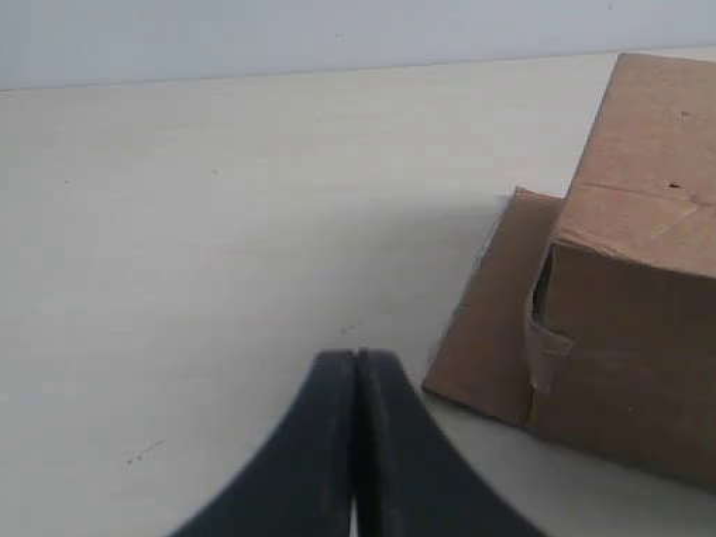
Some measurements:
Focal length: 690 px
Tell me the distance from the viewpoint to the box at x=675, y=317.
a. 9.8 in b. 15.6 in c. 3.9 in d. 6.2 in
a. 9.8 in

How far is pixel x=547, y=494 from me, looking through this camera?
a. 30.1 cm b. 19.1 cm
a. 30.1 cm

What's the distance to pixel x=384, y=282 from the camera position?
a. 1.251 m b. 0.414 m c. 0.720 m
b. 0.414 m

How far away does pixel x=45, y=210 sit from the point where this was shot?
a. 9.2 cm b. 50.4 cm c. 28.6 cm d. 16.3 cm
b. 50.4 cm

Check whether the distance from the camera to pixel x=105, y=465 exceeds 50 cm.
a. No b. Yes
a. No

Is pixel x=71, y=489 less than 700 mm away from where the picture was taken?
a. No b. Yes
b. Yes

